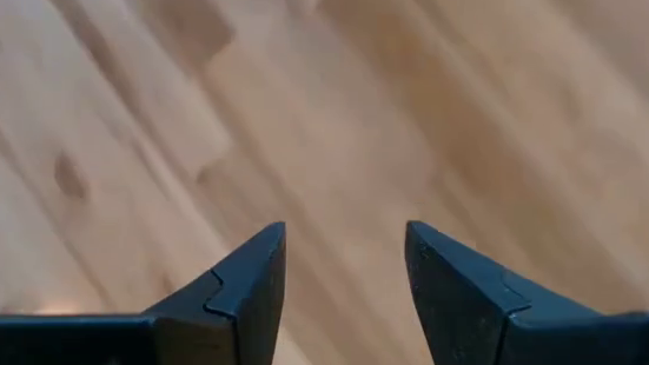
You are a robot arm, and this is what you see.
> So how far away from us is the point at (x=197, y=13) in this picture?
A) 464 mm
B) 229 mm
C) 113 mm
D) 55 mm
B) 229 mm
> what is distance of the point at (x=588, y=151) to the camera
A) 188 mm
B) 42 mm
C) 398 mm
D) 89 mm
A) 188 mm
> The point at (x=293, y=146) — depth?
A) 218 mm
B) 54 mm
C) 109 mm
A) 218 mm
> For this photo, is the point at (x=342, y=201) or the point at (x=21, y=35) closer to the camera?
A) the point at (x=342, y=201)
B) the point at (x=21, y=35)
A) the point at (x=342, y=201)
